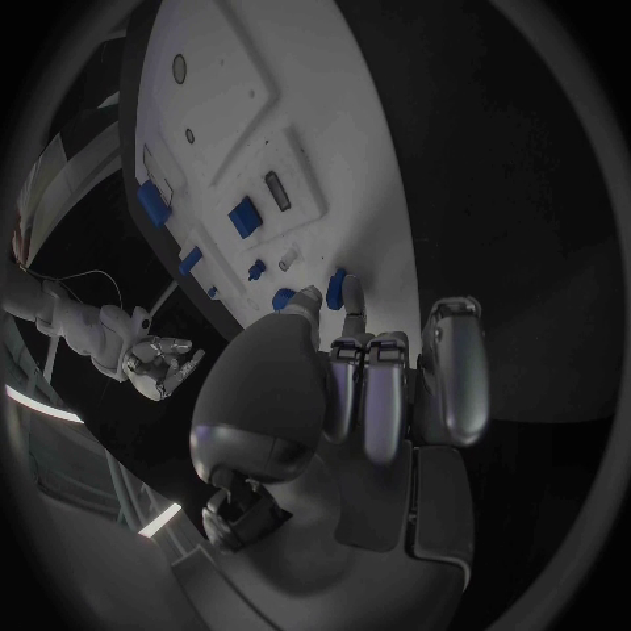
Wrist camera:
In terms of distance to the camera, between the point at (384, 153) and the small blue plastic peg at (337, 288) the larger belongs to the small blue plastic peg at (337, 288).
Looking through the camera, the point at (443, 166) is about 7cm away.
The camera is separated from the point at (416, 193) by 9cm.
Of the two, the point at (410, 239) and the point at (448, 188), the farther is the point at (410, 239).
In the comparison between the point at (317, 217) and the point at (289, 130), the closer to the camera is the point at (289, 130).
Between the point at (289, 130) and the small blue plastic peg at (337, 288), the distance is 9cm.
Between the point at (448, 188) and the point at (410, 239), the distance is 4cm.
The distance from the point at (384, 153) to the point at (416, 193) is 3cm.
